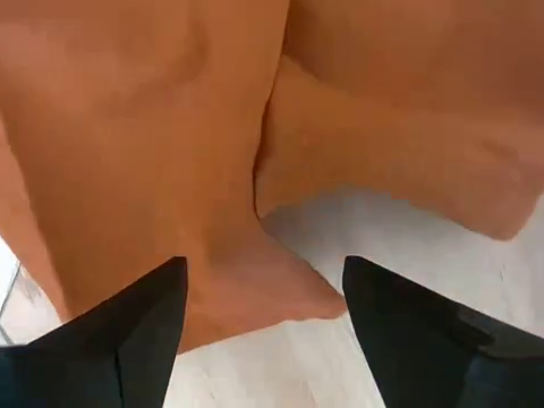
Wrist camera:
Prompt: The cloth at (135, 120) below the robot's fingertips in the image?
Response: No.

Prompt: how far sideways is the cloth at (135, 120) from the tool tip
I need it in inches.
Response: 1.9 inches to the left to line up with the cloth at (135, 120).

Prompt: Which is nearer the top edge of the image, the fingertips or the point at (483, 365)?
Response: The fingertips are nearer the top of the image than the point at (483, 365).

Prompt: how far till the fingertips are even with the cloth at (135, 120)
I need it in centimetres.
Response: 5.3 centimetres ahead.

